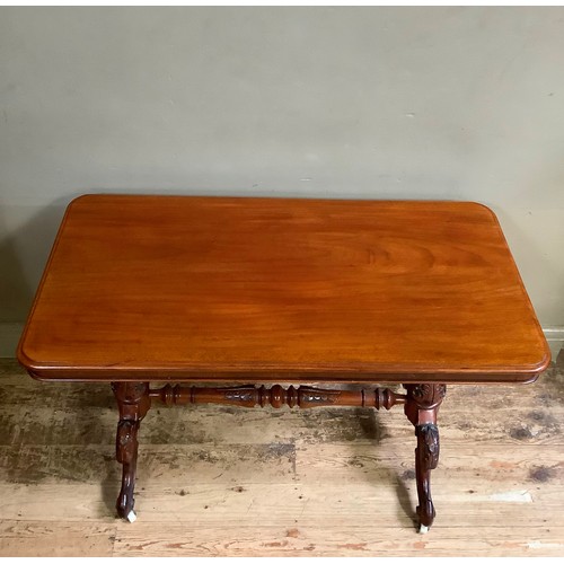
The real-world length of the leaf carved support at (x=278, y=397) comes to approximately 2 ft.
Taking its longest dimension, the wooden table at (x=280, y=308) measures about 3 ft.
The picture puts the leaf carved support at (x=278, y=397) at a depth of 7 ft.
